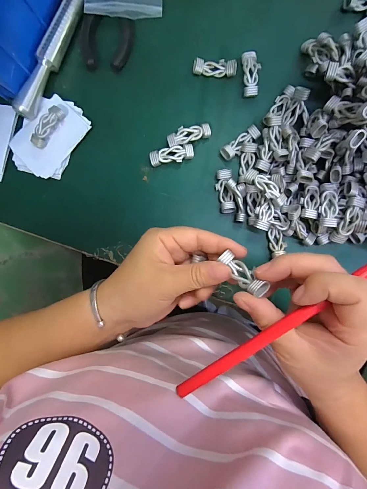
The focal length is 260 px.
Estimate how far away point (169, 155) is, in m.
0.275
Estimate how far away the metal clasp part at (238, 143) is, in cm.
27.5
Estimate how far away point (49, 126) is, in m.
0.272
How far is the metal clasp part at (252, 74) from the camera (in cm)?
27.7
